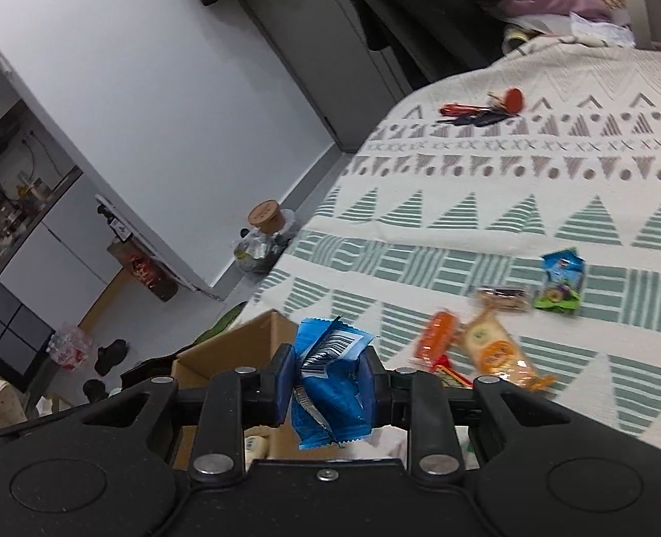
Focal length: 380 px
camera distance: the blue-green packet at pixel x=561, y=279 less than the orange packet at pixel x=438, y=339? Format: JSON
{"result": true}
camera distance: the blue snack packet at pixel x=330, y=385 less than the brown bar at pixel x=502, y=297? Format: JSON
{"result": true}
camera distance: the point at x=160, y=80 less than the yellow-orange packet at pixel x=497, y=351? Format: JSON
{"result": false}
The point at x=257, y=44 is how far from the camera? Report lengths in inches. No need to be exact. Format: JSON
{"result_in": 56}
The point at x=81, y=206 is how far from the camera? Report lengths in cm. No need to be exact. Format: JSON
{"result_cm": 204}
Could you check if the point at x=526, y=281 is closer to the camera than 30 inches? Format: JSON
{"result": true}
